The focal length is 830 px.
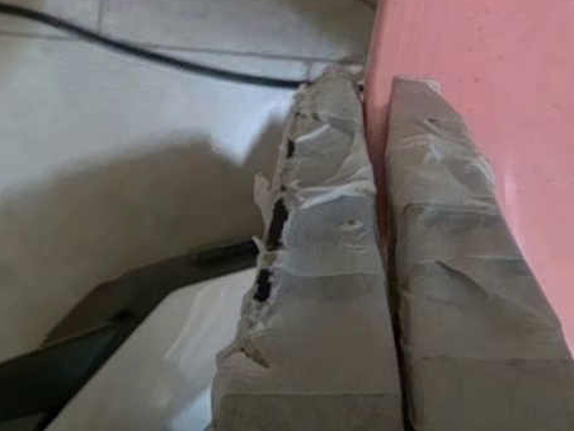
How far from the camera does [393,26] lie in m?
0.135

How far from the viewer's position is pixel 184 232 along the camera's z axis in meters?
0.728

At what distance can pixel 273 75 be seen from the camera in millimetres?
723

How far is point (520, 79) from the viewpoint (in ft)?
0.524

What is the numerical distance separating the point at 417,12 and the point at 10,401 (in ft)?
1.411

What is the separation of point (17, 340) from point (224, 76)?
28.3 cm

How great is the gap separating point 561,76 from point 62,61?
1.892ft

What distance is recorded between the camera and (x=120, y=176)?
0.707 meters

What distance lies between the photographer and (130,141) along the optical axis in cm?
70.3

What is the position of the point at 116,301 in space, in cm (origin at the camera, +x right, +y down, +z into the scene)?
(-10.7, 5.4, 53.2)

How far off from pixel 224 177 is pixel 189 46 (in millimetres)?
117

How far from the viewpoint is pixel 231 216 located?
2.411 feet

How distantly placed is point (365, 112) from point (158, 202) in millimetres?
600

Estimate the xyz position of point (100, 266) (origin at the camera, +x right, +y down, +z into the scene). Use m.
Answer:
(-0.158, 0.042, 0.715)

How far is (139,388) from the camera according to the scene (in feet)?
1.641

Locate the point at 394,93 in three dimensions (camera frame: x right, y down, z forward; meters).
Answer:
(0.017, -0.020, 0.133)

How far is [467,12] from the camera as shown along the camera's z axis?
149 millimetres
